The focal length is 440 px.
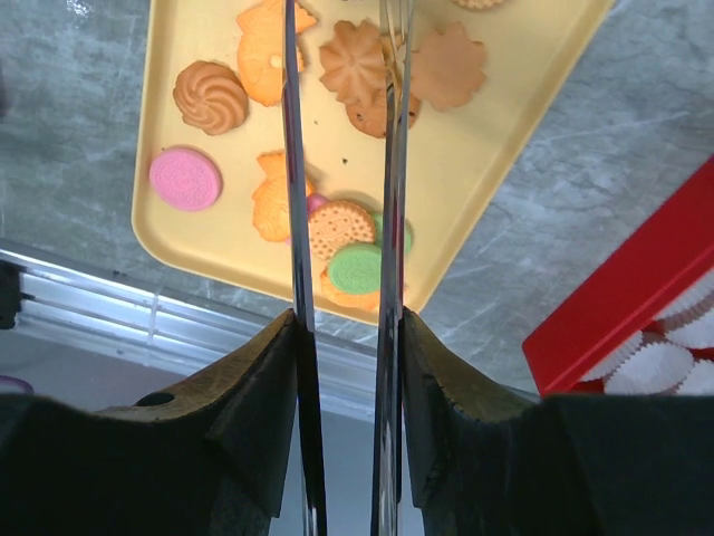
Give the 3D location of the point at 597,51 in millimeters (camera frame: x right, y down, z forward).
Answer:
(133, -122, 249)

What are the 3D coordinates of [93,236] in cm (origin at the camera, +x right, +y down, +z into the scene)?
(-20.2, -2.2, 32.3)

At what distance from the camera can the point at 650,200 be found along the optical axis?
11.99 inches

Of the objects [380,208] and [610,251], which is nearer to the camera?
[380,208]

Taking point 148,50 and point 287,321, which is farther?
point 148,50

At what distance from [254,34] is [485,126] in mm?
144

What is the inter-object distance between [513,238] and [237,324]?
235mm

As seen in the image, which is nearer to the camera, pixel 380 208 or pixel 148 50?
pixel 148 50

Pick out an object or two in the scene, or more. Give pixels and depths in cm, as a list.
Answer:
- orange flower cookie [351, 61]: 23.6 cm

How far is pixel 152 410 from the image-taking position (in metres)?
0.07

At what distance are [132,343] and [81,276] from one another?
7.6cm

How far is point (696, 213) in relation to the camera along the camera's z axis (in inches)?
10.98

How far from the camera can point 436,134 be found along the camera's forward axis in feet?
0.90

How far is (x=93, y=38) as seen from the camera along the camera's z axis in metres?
0.24

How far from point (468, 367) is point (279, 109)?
22.0 centimetres

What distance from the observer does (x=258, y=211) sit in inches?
11.18

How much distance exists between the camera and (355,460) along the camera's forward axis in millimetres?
498

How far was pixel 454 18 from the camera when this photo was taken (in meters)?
0.24
